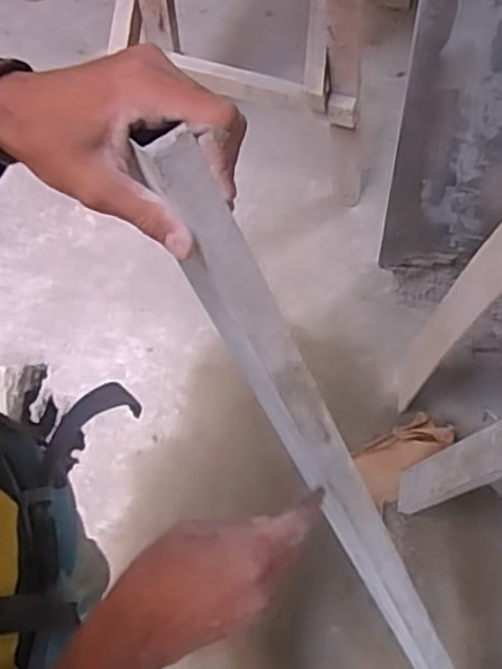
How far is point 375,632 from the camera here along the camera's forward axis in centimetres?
118.6

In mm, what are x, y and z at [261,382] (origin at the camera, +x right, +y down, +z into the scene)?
(9, 31, 453)

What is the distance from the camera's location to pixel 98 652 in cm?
42.8

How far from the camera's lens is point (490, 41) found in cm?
77.9

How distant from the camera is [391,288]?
1405 mm

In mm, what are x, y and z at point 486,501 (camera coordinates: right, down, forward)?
(441, 309, 1248)

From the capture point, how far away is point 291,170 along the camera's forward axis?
1.60 meters

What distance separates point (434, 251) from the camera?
3.906 feet

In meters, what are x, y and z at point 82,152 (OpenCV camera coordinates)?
(-0.082, -0.092, 0.359)

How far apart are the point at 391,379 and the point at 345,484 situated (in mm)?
864

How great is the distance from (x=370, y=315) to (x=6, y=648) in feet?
3.47

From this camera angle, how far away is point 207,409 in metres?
1.41

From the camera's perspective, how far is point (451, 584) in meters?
1.24

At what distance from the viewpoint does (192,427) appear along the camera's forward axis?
1.40 meters

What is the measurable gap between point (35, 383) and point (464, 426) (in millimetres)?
868

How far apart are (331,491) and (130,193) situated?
0.29 metres
